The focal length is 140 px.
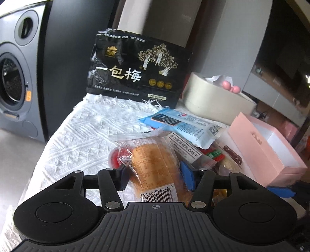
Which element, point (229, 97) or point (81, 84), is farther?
point (81, 84)

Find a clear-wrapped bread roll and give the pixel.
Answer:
(153, 167)

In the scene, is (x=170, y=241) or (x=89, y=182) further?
(x=89, y=182)

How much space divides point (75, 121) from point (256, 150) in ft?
1.160

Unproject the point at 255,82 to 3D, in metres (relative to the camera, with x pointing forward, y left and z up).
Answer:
(1.056, -0.930, 0.426)

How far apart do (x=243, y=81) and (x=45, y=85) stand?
1.424m

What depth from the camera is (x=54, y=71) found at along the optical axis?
0.522 meters

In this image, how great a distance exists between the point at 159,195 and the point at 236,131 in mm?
299

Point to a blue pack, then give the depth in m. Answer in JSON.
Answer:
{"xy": [182, 124], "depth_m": 0.240}

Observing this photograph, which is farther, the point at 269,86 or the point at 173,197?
the point at 269,86

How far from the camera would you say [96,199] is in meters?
0.131

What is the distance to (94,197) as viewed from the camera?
0.131 metres

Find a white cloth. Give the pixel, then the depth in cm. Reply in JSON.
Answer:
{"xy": [81, 135], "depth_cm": 19.9}

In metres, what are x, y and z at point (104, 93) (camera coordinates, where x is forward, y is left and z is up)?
(0.323, 0.120, 0.083)

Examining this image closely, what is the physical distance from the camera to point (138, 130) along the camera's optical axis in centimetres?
25.2

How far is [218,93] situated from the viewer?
0.339 m

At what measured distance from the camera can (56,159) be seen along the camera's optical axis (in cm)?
15.1

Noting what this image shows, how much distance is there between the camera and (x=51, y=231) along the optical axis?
3.6 centimetres

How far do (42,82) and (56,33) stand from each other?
0.843 ft

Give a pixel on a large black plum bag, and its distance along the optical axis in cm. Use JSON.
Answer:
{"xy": [135, 68], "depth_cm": 31.5}

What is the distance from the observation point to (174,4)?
61.2cm
